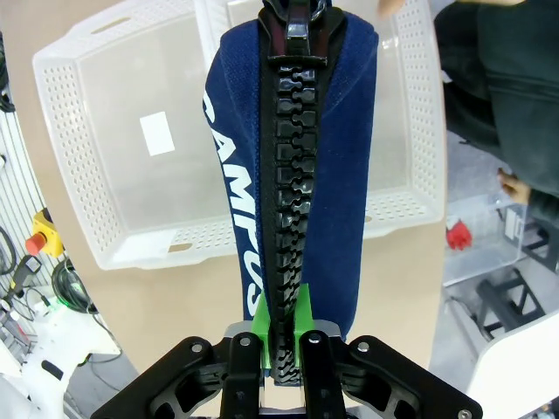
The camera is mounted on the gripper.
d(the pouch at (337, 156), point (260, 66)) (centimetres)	5
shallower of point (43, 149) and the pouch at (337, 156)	pouch at (337, 156)
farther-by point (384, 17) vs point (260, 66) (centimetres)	20
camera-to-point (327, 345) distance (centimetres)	10
